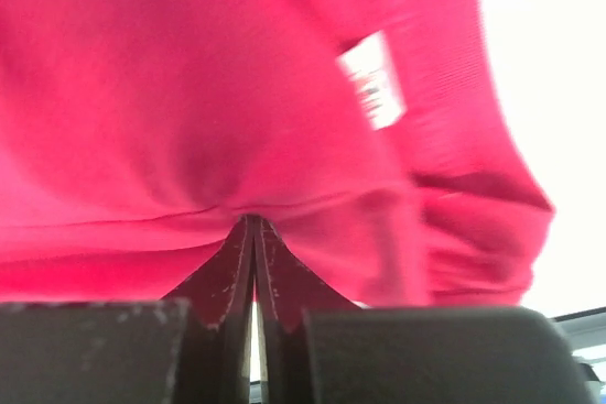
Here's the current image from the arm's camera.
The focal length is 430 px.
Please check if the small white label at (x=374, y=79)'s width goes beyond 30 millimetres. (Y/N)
N
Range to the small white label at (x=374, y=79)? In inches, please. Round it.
about 5 inches
